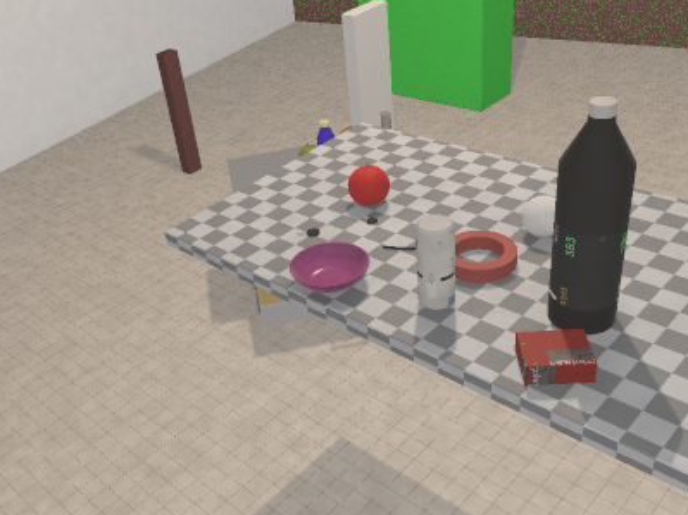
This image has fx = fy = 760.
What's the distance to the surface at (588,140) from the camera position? 91.6 centimeters
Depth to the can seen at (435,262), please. 106.1 centimeters
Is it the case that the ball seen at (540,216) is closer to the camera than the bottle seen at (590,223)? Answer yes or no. no
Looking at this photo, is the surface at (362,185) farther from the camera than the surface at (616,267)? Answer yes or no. yes
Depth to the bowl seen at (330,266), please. 122.4 centimeters
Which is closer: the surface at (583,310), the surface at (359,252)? the surface at (583,310)
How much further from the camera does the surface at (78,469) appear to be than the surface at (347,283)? 80.0 centimeters
